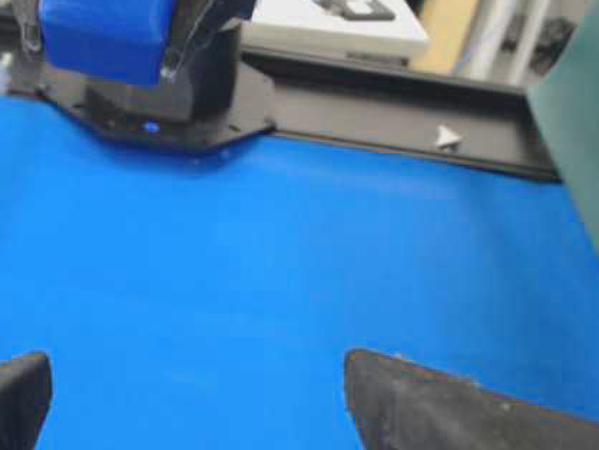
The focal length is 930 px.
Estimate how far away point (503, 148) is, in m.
0.840
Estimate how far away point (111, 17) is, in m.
0.274
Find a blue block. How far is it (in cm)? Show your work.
Position in the image: (105, 19)
Opposite edges: (40, 4), (169, 30)
Apparent span = √((169 - 40)² + (30 - 4)²) = 132 px
Real span ≈ 3.9 cm
Distance = focal length · real span / apparent span = 930 · 3.9 / 132 = 27.5 cm
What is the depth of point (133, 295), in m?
0.595
